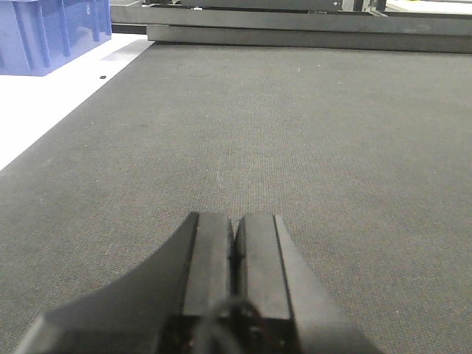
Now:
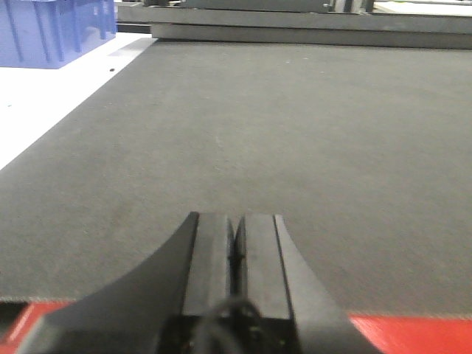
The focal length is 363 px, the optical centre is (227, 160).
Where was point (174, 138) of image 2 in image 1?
[164, 172]
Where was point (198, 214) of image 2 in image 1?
on the gripper
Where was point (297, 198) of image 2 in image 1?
[325, 272]
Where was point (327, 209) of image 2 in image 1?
[369, 294]
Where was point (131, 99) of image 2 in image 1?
[118, 117]
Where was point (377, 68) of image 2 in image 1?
[401, 77]
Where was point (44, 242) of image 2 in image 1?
out of view
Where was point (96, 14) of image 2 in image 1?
[89, 13]
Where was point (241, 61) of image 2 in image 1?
[247, 68]
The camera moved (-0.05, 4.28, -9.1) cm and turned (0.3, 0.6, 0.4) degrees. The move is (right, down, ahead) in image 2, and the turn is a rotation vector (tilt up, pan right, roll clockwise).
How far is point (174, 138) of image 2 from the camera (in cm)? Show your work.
Match in image 1: (164, 172)
Lens distortion: small
With the camera's turn undone = (164, 172) rotated by (-0.3, -0.6, -0.4) degrees = (160, 174)
Parallax in y = 174 - 138 = 36 px
Pixels from centre = 174 - 160 = 14 px
Depth = (focal length * move down - pixels from centre * move ahead) / parallax = (363 * 4.28 - 14 * (-9.1)) / 36 = (1553.64 - (-127.4)) / 36 = 1681.04 / 36 = 46.7 cm
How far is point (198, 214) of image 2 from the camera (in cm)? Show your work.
Match in image 1: it moves with the camera, so can't triangulate
Estimated depth ~ 11.2 cm
